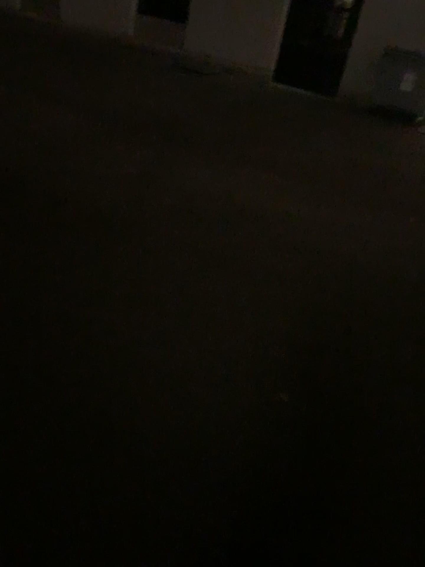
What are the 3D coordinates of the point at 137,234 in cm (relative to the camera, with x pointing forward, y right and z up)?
(341, -54, 31)

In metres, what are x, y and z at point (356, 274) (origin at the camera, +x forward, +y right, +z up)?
(3.34, 1.02, 0.02)

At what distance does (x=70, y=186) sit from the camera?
4.02m

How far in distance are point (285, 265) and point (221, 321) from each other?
91 centimetres

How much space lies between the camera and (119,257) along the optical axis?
308 cm

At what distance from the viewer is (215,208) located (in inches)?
161

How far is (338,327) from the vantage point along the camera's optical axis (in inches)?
106

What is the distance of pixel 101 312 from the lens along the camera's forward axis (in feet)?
8.22

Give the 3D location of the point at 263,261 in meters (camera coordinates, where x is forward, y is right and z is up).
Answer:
(3.32, 0.36, 0.11)

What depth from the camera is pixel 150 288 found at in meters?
2.80

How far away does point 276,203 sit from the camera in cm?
441

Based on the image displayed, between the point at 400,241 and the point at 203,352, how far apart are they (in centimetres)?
248

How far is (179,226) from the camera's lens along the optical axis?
12.0ft

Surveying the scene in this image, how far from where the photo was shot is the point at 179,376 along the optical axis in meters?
2.14
